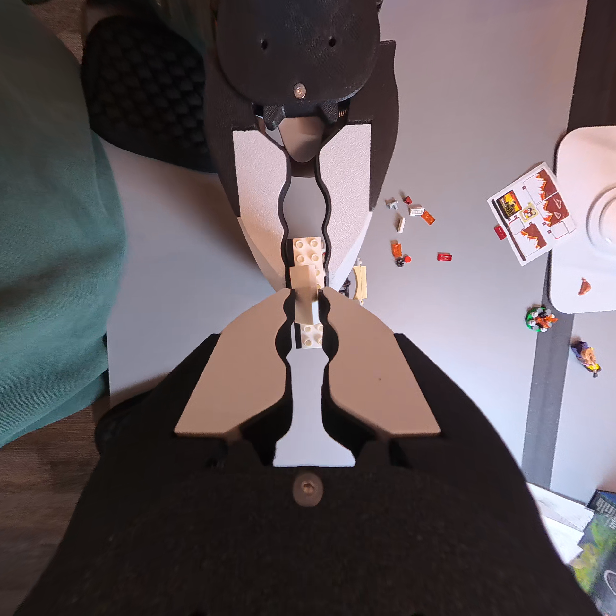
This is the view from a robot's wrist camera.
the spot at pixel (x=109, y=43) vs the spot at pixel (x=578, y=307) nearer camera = the spot at pixel (x=109, y=43)
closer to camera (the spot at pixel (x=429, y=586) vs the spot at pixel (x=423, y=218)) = the spot at pixel (x=429, y=586)
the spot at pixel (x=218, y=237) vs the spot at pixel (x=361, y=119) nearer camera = the spot at pixel (x=361, y=119)
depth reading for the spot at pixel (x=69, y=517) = 117.8 cm
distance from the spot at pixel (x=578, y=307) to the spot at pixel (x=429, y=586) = 45.5 cm
